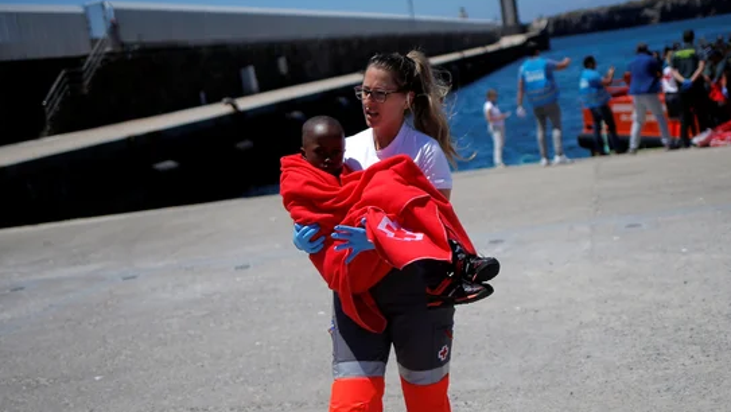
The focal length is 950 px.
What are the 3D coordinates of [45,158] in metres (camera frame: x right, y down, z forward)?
(-5.67, -0.84, 16.94)

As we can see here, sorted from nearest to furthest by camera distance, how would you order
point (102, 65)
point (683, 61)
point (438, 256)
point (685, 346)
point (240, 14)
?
point (438, 256), point (685, 346), point (683, 61), point (102, 65), point (240, 14)

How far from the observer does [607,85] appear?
16067 mm

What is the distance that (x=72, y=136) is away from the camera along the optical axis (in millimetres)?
22780

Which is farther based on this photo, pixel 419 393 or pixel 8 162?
pixel 8 162

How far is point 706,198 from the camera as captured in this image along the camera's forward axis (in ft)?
26.9

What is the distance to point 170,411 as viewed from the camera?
15.9 ft

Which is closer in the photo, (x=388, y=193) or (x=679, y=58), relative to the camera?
(x=388, y=193)

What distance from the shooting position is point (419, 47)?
155 inches

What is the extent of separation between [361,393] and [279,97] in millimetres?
30277

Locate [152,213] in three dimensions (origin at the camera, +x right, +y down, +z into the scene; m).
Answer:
(-2.59, 0.09, 11.63)

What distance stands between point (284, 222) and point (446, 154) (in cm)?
629

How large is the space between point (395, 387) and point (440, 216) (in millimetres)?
1904

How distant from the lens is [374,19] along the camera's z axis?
65822 millimetres

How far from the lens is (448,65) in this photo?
59733 millimetres

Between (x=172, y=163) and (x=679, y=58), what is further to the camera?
(x=172, y=163)

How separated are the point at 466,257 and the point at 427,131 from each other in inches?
24.7

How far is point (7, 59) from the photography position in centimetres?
2359

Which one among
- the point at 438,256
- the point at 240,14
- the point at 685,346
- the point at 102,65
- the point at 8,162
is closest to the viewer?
the point at 438,256

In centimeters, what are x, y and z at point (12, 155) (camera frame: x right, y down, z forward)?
(-683, -98, 1856)

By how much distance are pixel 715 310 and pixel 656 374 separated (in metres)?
1.03

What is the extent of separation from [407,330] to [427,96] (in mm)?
911

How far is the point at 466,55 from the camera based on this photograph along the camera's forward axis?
232 ft
